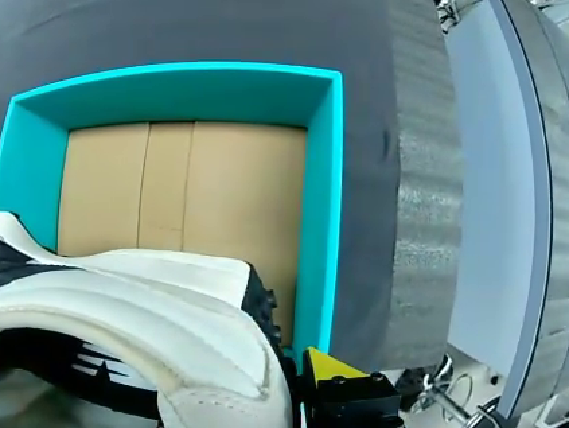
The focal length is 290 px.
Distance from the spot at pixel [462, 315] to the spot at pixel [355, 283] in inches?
Roughly 20.8 in.
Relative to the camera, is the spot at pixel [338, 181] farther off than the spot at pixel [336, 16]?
No.
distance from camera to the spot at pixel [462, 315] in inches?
Roughly 25.4 in.
